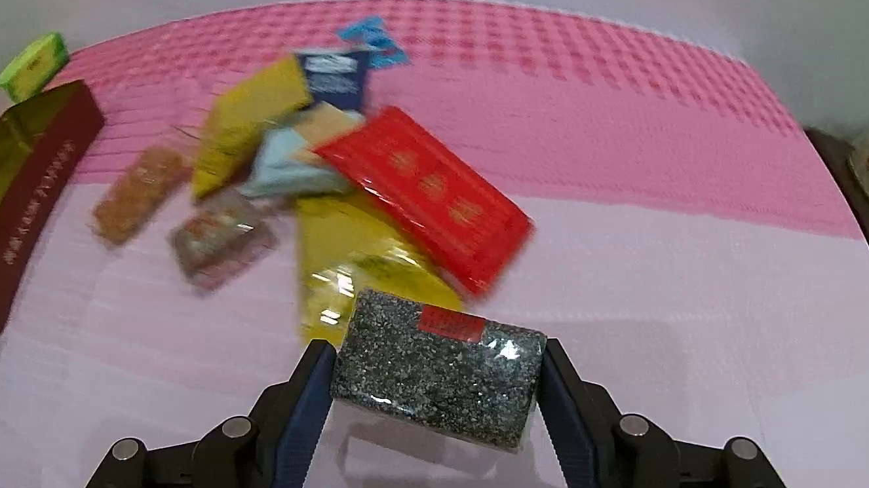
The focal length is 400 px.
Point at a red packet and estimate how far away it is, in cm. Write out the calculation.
Position in the image: (470, 228)
Edges: (360, 128), (507, 262)
Size in the image = √((507 − 360)² + (262 − 128)²) = 199 px
Actual size ≈ 10.2 cm
Distance = focal length × actual size / size in the image = 400 × 10.2 / 199 = 20.5 cm
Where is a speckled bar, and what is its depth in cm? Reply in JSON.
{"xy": [463, 376], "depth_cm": 10.5}
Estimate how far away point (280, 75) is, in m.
0.230
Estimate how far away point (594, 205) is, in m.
0.231
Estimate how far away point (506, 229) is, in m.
0.200
